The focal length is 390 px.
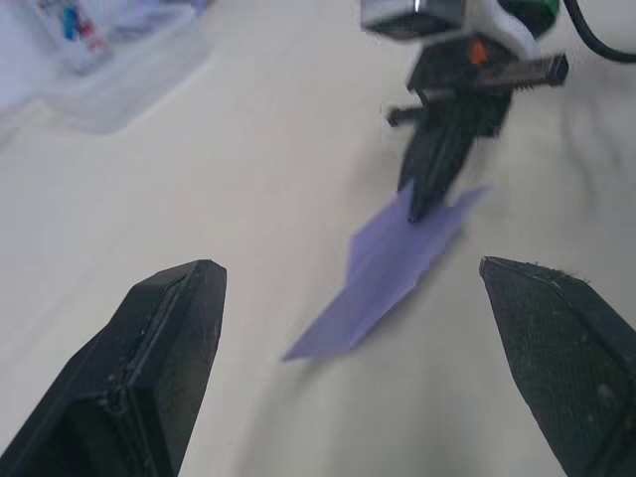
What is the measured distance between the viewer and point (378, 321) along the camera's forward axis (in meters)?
0.215

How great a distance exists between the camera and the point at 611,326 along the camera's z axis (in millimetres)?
63

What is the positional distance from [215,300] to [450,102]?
0.618 ft

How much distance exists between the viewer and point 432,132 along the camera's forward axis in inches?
8.96

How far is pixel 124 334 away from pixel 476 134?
0.212 m

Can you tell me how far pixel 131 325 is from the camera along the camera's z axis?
0.210 feet

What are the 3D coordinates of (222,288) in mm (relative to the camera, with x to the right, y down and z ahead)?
(-24, 13, 99)

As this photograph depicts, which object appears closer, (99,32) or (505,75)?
(505,75)

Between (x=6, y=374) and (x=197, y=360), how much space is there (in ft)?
0.910

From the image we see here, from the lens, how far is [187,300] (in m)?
0.072

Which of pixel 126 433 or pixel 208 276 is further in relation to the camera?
pixel 208 276

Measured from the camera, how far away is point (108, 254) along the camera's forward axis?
1.082 ft

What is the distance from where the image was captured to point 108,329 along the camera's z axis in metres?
0.063

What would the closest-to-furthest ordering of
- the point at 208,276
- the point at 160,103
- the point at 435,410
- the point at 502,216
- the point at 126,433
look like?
the point at 126,433
the point at 208,276
the point at 435,410
the point at 502,216
the point at 160,103

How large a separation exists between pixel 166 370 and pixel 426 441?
0.142 meters

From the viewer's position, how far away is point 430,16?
18.2 cm

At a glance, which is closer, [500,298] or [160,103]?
[500,298]

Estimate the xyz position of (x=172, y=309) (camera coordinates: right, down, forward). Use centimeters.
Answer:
(-2.5, 1.2, 6.8)

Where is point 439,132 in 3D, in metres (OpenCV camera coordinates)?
(0.070, -0.060, 0.224)

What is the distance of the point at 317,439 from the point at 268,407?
0.031 meters

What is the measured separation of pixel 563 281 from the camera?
7.4 cm

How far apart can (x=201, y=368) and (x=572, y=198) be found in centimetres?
25.0

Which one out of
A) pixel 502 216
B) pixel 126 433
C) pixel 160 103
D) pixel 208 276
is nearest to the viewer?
pixel 126 433
